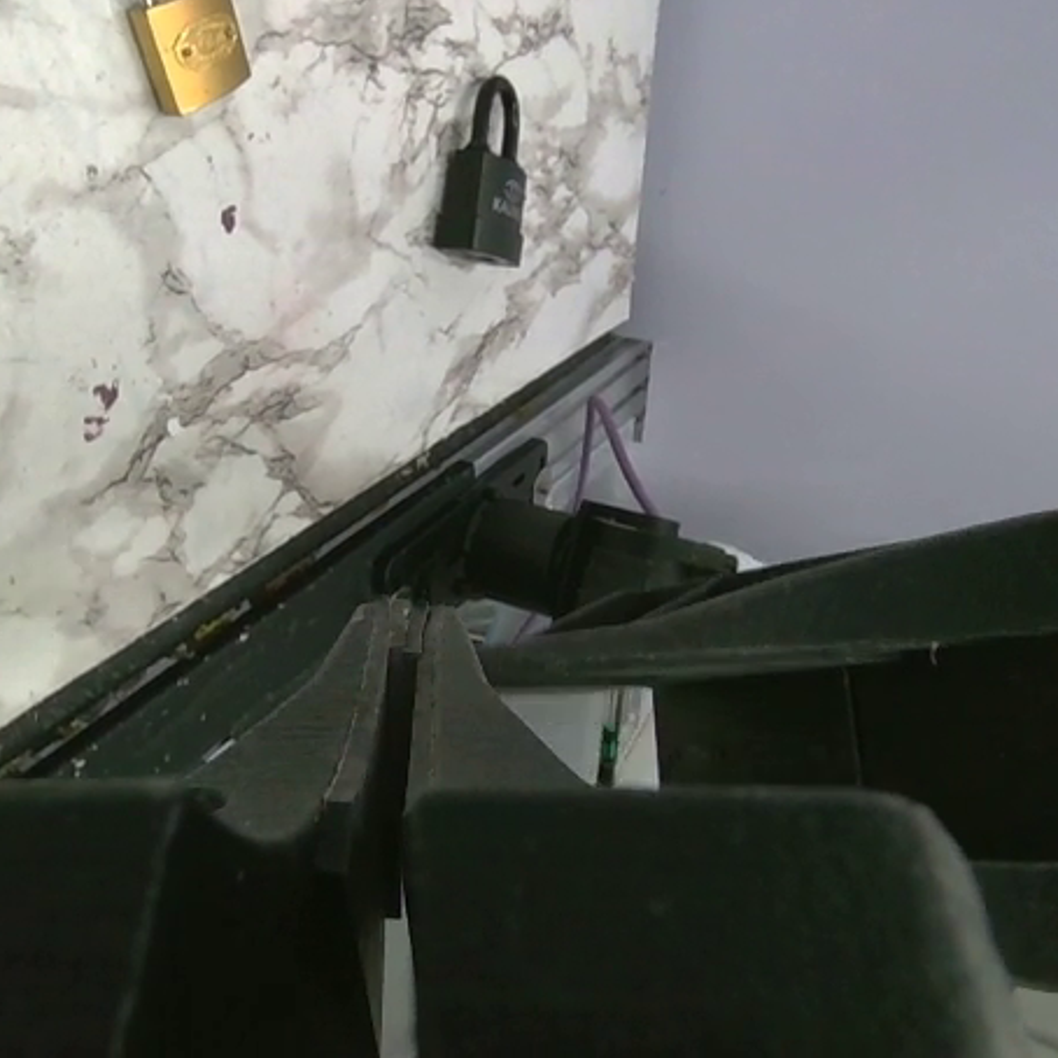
Which way would you flick the black padlock at x=485, y=173, right or left from the camera's view, to shrink its gap to the brass padlock at x=189, y=33? Answer in JSON.
=> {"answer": "left"}
Were the two exactly the same model, which would appear tinier in this gripper's view, the brass padlock at x=189, y=33 or the black padlock at x=485, y=173? Answer in JSON.
=> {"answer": "the black padlock"}
Suppose the black padlock at x=485, y=173 and the brass padlock at x=189, y=33 traded spots. Would the black padlock at x=485, y=173 then be nearer the camera than the brass padlock at x=189, y=33? Answer in JSON.
=> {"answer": "yes"}
If a robot that mixes up left and right were told to grab the one on the right in this view, which of the black padlock at x=485, y=173 or the brass padlock at x=189, y=33 would it grab? Answer in JSON.
=> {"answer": "the brass padlock"}
